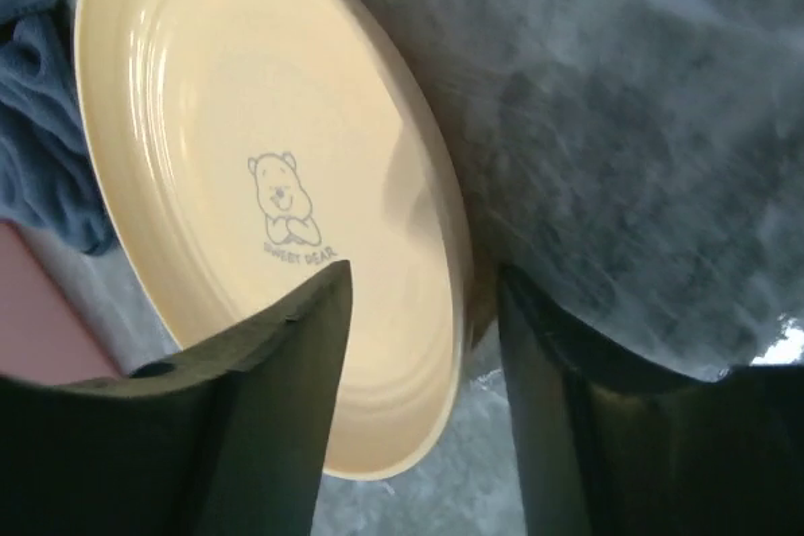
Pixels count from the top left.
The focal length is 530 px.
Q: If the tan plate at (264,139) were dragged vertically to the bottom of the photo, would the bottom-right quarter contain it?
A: No
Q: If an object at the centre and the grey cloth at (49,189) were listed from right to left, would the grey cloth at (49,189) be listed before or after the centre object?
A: After
